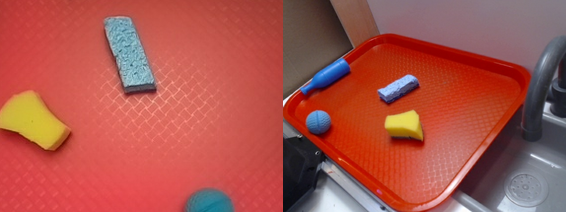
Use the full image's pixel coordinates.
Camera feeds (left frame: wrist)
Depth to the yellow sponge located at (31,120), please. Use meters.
0.271m.

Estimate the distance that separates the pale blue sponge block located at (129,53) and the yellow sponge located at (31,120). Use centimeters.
10.2cm.

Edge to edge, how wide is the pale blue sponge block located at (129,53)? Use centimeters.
2.6cm.

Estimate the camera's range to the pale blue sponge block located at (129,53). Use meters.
0.284m.

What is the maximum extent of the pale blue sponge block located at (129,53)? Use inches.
2.8in.

